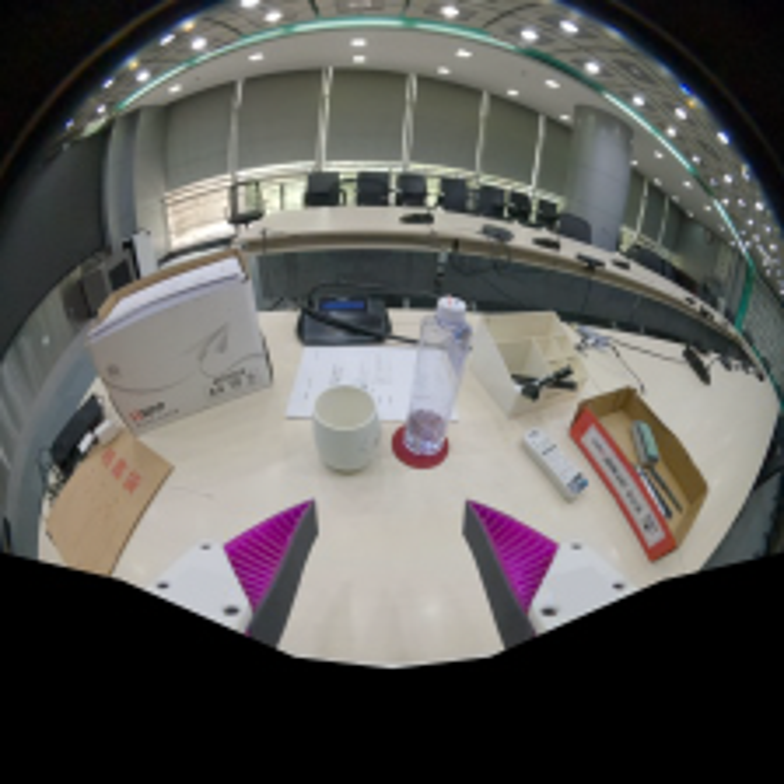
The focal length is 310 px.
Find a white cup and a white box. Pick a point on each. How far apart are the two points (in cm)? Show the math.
White cup: pixel (348, 432), depth ≈ 36.1 cm
White box: pixel (187, 337), depth ≈ 38.5 cm
Difference across the image ≈ 29.3 cm
Depth difference = 38.5 - 36.1 = 2.4 cm
Straight-line distance = √(difference across the image² + depth difference²) = √(29.3² + 2.4²) = 29.4 cm
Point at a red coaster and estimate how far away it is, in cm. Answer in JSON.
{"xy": [414, 460], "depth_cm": 45.1}
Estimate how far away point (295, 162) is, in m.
3.487
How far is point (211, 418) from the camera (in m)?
0.474
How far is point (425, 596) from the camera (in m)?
0.302
